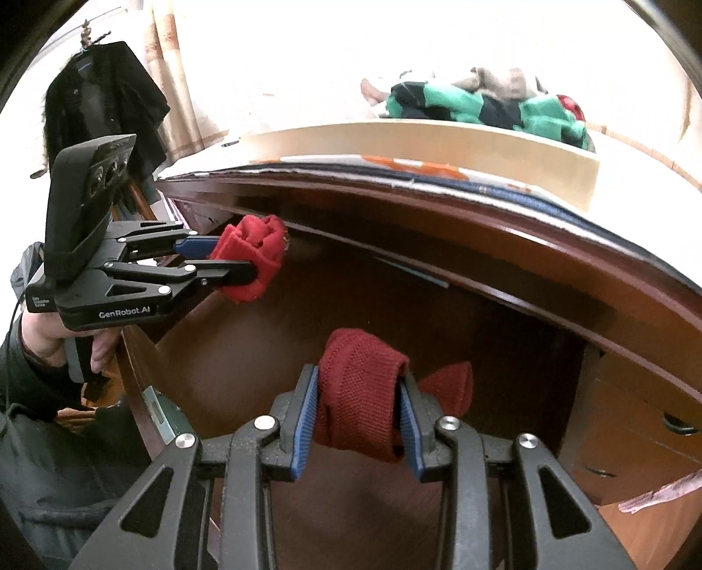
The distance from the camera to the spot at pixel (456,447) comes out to 62 mm.
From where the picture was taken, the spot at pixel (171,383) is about 223 mm away.
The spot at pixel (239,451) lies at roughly 60 mm from the camera.
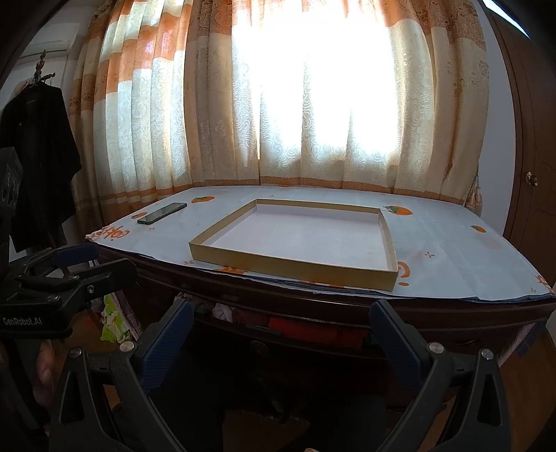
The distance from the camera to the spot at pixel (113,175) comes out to 948 mm.
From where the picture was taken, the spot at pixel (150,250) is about 337 mm away.
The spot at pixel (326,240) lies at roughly 356 mm from the camera.
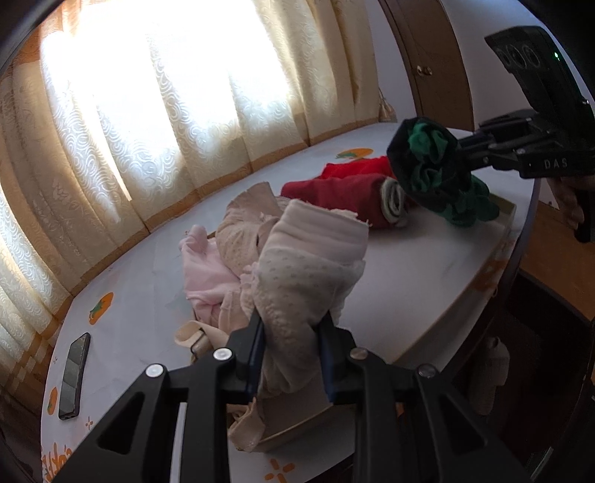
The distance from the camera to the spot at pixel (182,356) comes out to 157 mm.
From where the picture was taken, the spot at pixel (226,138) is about 428 mm away.
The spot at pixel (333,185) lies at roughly 209 mm from the camera.
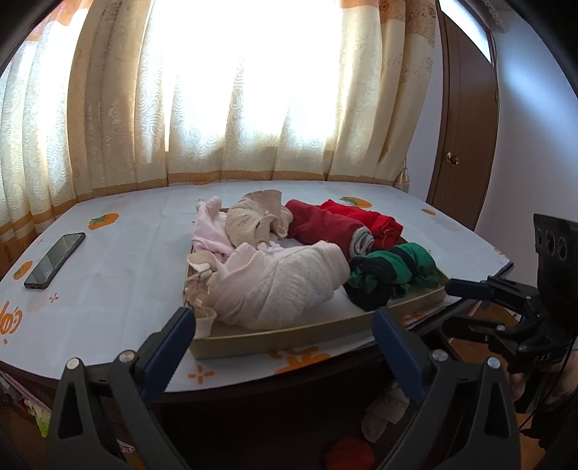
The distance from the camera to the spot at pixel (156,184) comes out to 484 mm.
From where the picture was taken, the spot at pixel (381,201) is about 504 mm away.
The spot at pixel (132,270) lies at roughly 210 mm from the camera.
